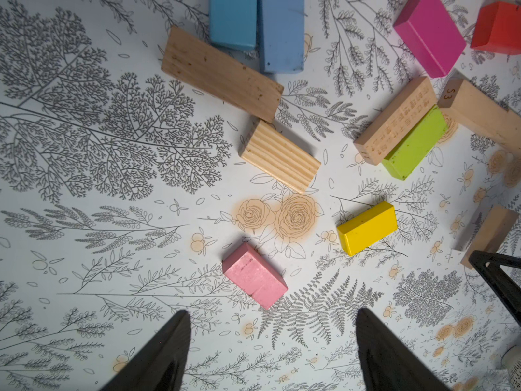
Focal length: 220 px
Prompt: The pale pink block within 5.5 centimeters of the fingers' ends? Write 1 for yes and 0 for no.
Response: 0

